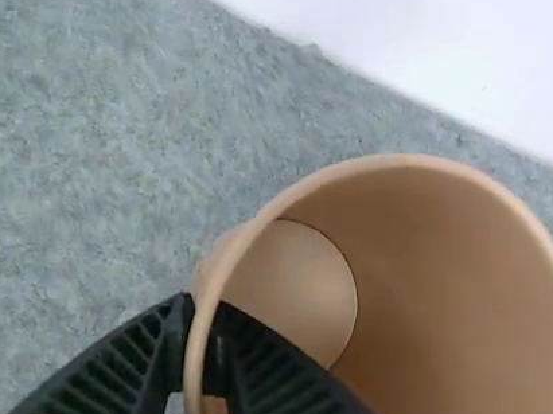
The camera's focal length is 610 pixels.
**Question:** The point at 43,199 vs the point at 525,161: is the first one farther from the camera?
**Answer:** No.

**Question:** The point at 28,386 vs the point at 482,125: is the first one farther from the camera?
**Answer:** No.

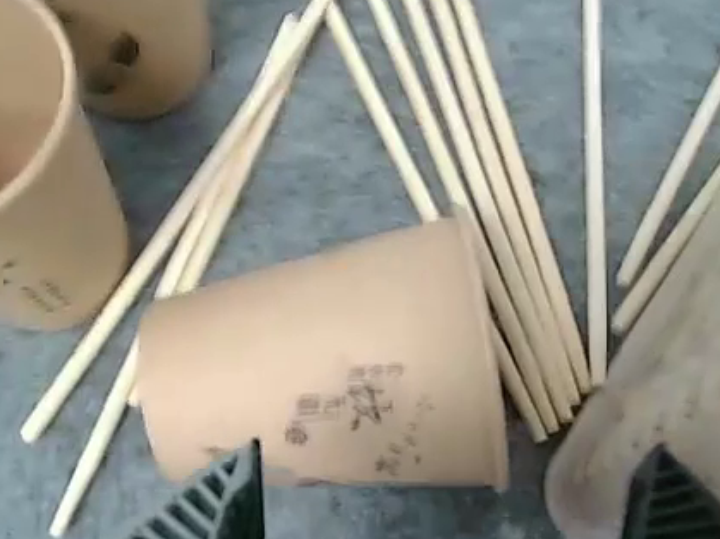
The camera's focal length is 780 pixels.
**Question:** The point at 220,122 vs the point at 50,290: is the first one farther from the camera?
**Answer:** Yes.

